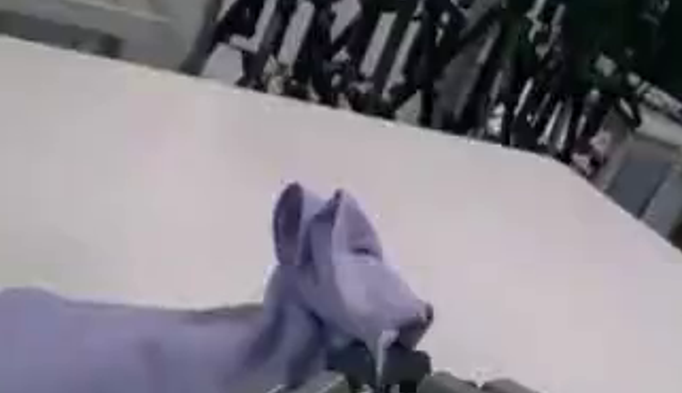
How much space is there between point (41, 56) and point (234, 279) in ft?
0.976

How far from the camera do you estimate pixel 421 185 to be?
2.171 feet

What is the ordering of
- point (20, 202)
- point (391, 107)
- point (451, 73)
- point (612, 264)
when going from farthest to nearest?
point (451, 73) > point (391, 107) > point (612, 264) > point (20, 202)

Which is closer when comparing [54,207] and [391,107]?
[54,207]

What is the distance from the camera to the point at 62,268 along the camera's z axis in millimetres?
353

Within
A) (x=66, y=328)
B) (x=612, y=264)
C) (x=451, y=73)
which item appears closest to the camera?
(x=66, y=328)

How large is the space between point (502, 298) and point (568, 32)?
3.836 feet

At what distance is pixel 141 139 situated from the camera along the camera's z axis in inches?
20.27

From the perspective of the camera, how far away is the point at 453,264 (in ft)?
1.769

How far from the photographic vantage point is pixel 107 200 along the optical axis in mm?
425

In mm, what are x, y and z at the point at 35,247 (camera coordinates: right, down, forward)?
(-158, 26, 360)

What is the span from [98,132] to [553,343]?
1.163 feet

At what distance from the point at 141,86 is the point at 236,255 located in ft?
0.808

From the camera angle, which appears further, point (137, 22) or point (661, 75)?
point (661, 75)

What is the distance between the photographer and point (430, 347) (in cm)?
42.5

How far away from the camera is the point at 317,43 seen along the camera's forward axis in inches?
46.26

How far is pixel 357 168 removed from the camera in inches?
24.95

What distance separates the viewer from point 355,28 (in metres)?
1.331

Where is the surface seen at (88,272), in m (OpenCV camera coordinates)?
(-0.130, 0.039, 0.358)

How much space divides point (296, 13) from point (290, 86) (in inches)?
7.21

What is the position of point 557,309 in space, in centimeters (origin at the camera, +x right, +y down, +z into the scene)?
(16.8, 8.7, 54.8)

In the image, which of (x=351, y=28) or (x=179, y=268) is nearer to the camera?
(x=179, y=268)

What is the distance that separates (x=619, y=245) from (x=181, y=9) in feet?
2.219
